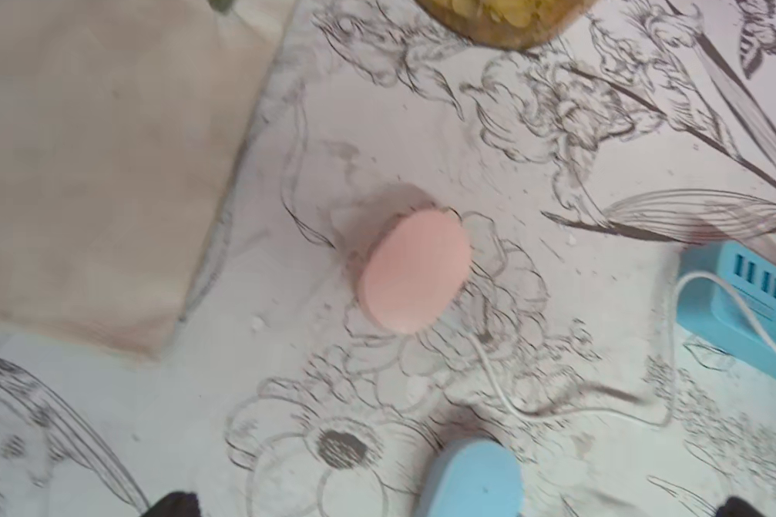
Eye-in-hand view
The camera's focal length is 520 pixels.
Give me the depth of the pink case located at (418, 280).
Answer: approximately 9.4 in
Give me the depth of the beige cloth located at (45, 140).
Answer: approximately 8.3 in
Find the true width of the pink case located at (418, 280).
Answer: approximately 1.7 in
